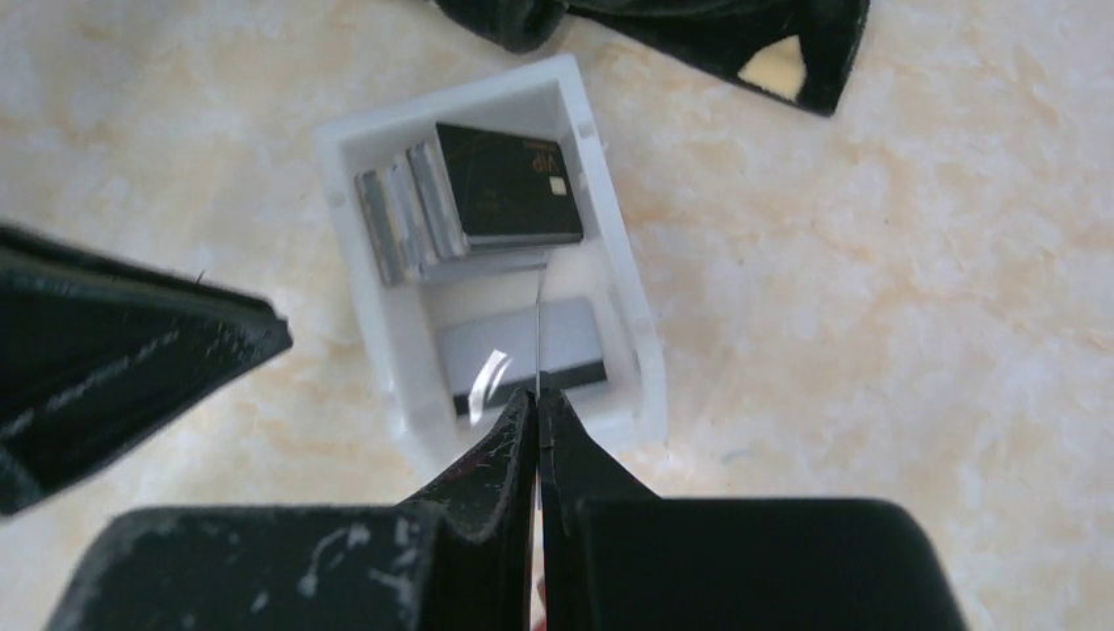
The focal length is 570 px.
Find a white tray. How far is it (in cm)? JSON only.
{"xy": [527, 101], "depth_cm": 25.0}
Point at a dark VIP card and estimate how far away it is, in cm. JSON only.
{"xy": [509, 174], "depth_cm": 26.5}
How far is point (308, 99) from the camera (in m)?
0.32
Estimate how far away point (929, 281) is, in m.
0.32
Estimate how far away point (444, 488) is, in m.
0.08
